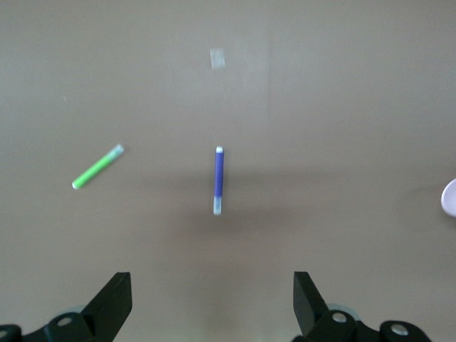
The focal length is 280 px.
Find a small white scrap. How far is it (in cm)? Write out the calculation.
Pixel: (217, 55)
Edge pixels: (216, 48), (218, 69)
Apparent span = √((218 − 216)² + (69 − 48)²) = 21 px
True span ≈ 3.6 cm
Depth = focal length × true span ÷ apparent span = 280 × 3.6 ÷ 21 = 48.0 cm
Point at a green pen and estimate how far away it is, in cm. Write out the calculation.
Pixel: (112, 154)
Edge pixels: (73, 187), (123, 146)
Apparent span = √((123 − 73)² + (187 − 146)²) = 65 px
True span ≈ 13.4 cm
Depth = focal length × true span ÷ apparent span = 280 × 13.4 ÷ 65 = 57.7 cm
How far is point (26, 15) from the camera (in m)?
0.499
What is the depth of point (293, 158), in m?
0.533
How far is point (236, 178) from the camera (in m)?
0.546
